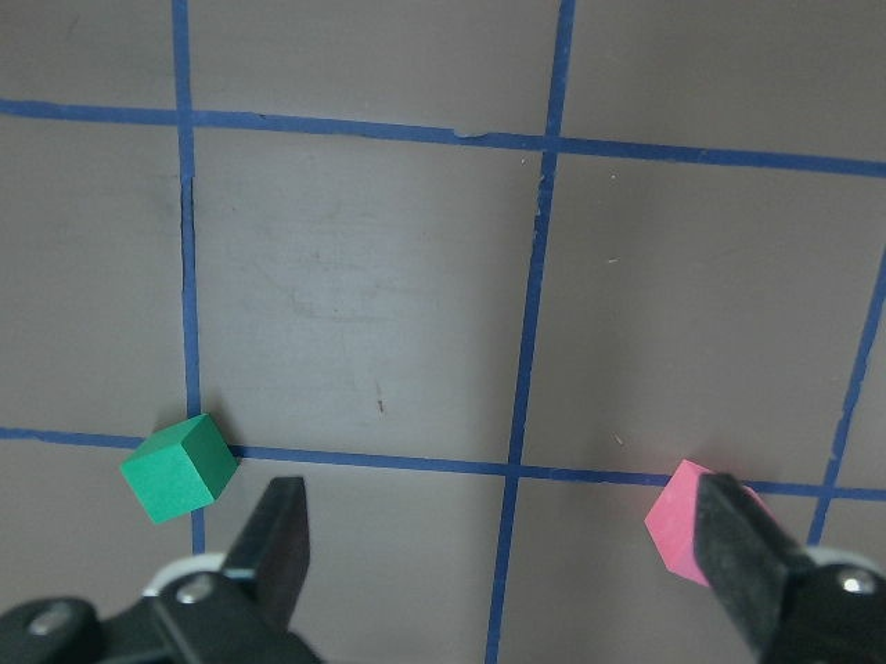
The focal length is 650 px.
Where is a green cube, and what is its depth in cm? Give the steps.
Location: (176, 473)
Edge pixels: (159, 432), (201, 507)
Size in the image = √((201 - 159)² + (507 - 432)²) = 86 px
Actual size ≈ 6.3 cm
Distance from the camera = focal length · actual size / size in the image = 650 · 6.3 / 86 = 47.6 cm
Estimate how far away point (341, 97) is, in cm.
41.3
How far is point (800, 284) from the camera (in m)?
0.45
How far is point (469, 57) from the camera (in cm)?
40.6
